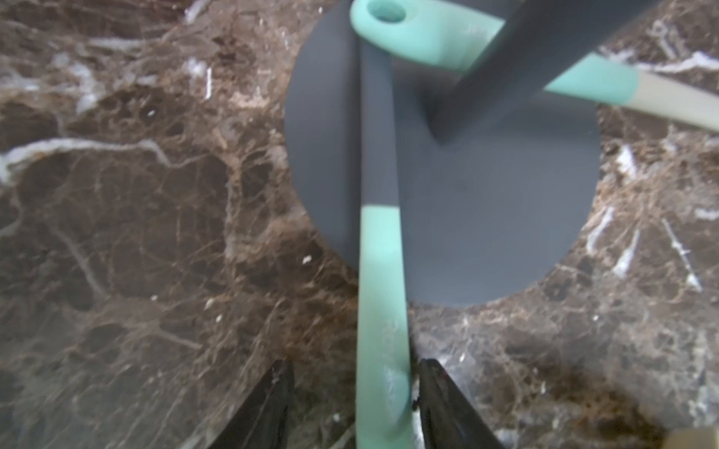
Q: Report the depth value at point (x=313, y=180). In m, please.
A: 0.103
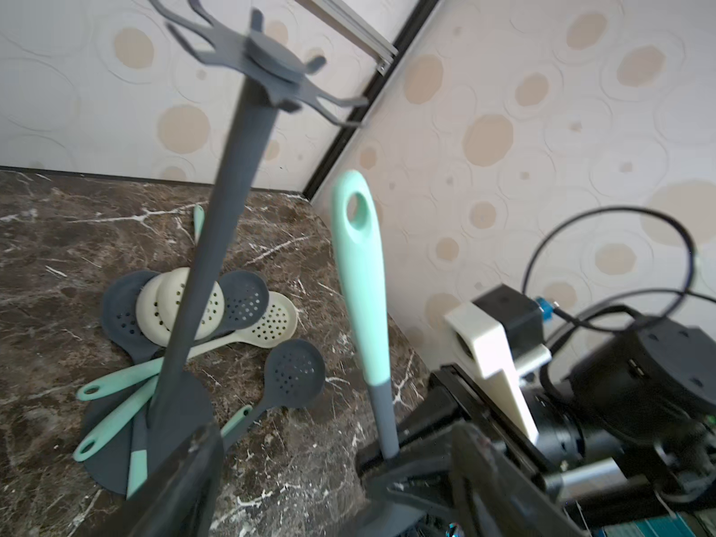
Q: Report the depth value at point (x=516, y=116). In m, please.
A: 0.671
